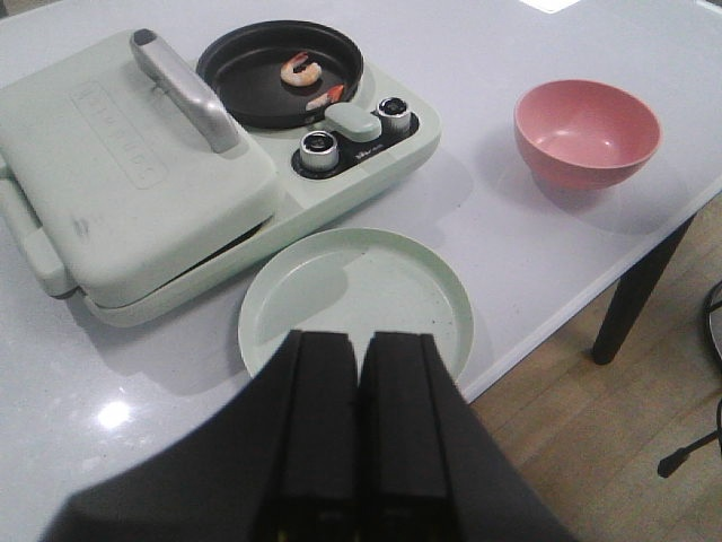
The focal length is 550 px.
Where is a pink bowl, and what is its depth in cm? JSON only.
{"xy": [584, 134], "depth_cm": 57.7}
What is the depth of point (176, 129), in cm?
44.6
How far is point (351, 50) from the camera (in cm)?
58.0
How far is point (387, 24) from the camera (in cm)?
75.8
